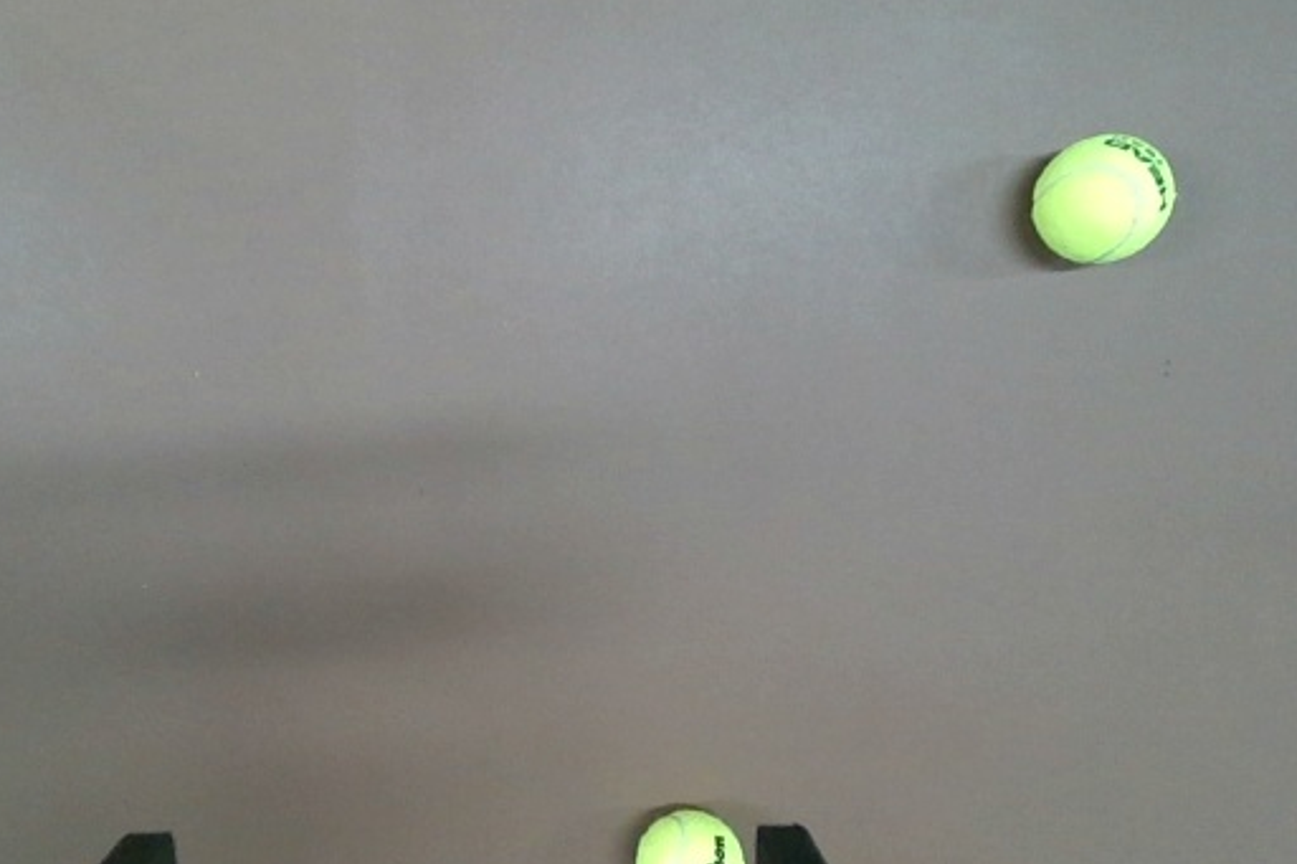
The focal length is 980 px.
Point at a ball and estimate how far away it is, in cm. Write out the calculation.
Location: (1103, 201)
Edge pixels: (1104, 135), (1104, 262)
Size in pixels = 262 − 135 = 127 px
True size ≈ 6.6 cm
Depth = focal length × true size ÷ size in pixels = 980 × 6.6 ÷ 127 = 50.9 cm
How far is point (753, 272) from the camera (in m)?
0.575
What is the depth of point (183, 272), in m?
0.591
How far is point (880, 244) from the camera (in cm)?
56.8
